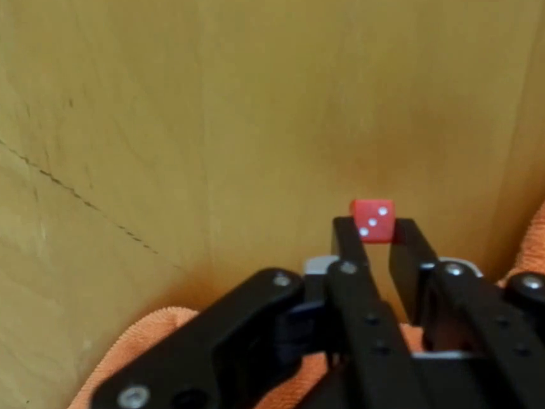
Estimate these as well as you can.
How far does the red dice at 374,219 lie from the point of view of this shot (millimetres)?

approximately 166 millimetres

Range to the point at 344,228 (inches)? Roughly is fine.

approximately 6 inches

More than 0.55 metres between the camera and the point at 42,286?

no

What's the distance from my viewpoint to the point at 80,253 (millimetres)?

approximately 226 millimetres

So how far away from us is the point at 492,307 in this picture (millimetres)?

approximately 101 millimetres

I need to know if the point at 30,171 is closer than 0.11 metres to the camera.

no

